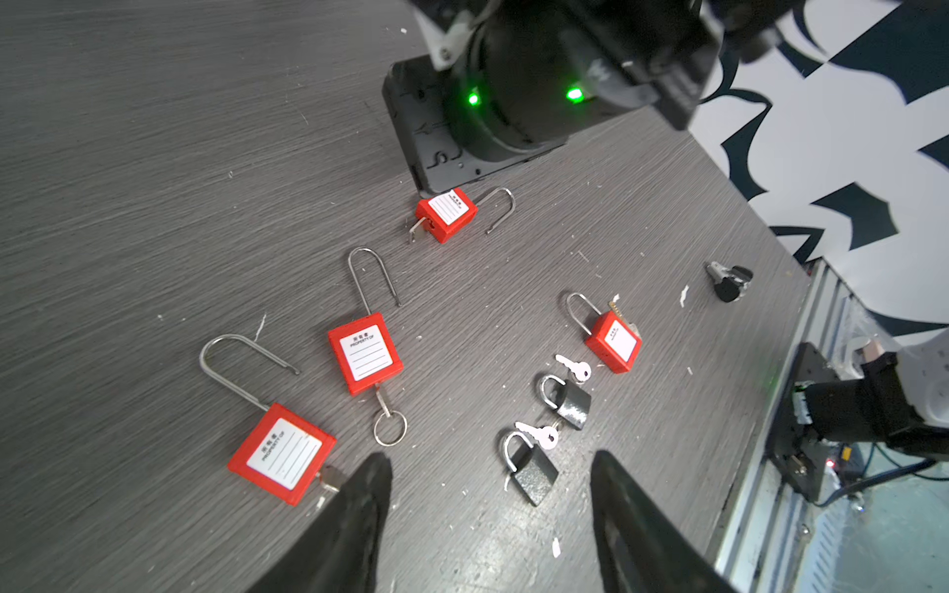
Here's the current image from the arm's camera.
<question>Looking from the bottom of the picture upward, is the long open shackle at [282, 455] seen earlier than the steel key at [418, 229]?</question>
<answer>Yes.</answer>
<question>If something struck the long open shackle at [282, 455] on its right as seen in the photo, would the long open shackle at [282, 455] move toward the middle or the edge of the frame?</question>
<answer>The edge.</answer>
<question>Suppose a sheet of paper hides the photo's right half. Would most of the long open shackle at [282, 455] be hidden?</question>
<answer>No.</answer>
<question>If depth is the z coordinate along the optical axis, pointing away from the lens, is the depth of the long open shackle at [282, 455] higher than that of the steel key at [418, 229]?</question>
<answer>No.</answer>
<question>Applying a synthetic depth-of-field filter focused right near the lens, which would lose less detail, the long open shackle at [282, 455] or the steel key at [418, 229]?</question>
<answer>The long open shackle.</answer>
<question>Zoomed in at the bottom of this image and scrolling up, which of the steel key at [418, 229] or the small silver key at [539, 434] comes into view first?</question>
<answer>The small silver key.</answer>
